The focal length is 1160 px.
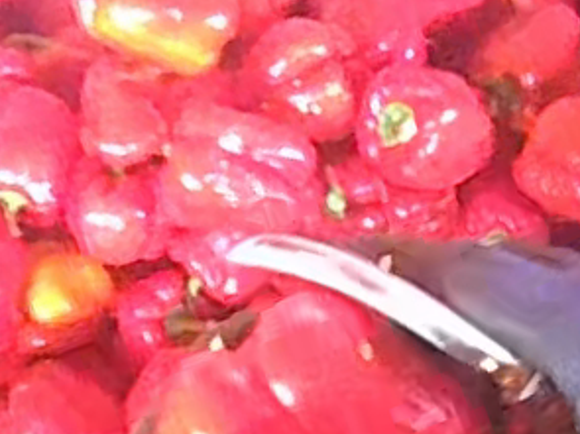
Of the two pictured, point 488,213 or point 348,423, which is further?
point 488,213

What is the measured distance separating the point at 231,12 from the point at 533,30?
26.0 cm

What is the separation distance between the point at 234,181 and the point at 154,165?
0.312 feet

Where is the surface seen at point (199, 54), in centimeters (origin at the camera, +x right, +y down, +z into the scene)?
(-6.5, -11.8, 85.0)

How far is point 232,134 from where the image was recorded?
0.788 metres

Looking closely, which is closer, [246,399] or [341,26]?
[246,399]

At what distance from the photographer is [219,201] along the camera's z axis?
0.805 metres

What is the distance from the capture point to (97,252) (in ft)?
2.851

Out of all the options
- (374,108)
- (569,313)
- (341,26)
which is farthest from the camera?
(341,26)

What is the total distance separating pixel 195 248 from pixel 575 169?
11.22 inches

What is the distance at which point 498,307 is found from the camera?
308mm

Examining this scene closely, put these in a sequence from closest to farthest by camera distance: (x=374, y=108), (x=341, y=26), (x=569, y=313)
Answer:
(x=569, y=313), (x=374, y=108), (x=341, y=26)

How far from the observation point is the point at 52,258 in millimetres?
876

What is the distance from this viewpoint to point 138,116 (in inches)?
34.01

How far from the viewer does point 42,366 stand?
86.3 cm

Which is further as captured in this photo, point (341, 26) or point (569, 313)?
point (341, 26)

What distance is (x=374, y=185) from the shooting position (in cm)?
84.7

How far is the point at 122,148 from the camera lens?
2.811ft

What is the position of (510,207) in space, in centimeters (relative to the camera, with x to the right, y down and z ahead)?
(17.1, -0.8, 88.7)

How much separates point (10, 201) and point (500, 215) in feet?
1.206

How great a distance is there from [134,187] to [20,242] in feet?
0.298

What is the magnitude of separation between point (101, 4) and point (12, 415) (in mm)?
299

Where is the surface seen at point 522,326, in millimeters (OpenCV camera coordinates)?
(62, 29, 305)
